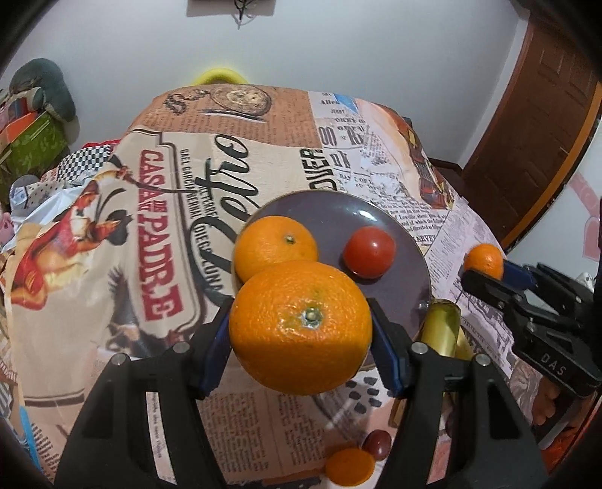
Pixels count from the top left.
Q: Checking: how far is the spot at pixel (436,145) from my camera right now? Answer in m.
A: ~1.579 metres.
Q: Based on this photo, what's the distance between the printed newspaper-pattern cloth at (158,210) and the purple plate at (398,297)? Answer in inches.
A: ~10.9 inches.
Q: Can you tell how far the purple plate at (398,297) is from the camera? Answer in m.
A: ~0.211 metres.
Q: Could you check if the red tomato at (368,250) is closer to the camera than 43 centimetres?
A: Yep.
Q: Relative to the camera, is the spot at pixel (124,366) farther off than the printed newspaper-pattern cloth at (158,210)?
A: Nope.
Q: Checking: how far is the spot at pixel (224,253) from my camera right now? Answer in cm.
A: ~20.9 centimetres.
